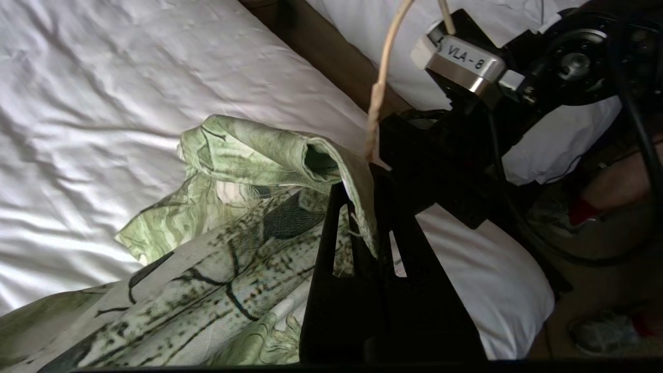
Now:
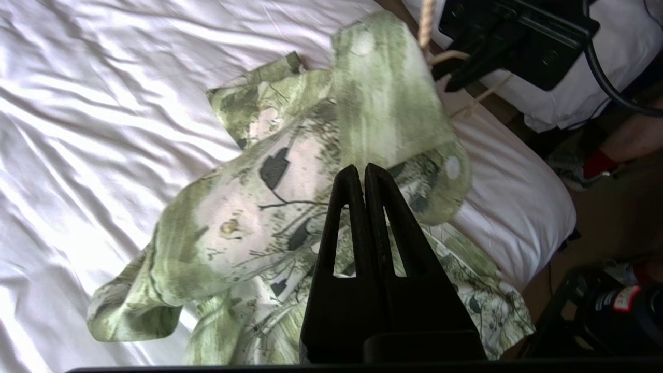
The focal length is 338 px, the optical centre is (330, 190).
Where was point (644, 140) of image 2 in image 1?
[622, 189]
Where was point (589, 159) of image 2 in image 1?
[573, 207]
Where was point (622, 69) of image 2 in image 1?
[587, 129]
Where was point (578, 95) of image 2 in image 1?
[550, 153]
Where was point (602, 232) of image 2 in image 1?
[596, 279]
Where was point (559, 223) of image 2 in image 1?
[535, 309]
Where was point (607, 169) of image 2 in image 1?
[592, 215]
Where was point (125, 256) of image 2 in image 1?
out of view
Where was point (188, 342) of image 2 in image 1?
out of view
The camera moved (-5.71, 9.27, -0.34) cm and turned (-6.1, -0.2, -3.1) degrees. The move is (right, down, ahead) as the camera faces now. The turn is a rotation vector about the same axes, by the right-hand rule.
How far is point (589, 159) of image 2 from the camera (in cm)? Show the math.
In image 1: (573, 207)
Lens distortion: small
Corrected for the turn = (573, 207) rotated by (6.1, 0.2, 3.1) degrees = (574, 184)
Parallax in y = 184 - 159 = 25 px
Pixels from centre = 184 - 190 = -6 px
Depth = (focal length · move down - pixels from centre · move ahead) / parallax = (338 · 9.27 - (-6) · (-0.34)) / 25 = (3133.26 - 2.04) / 25 = 3131.22 / 25 = 125.2 cm
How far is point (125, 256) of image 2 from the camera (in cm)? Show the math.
In image 1: out of view, so can't triangulate
Depth by eye ≈ 35.4 cm
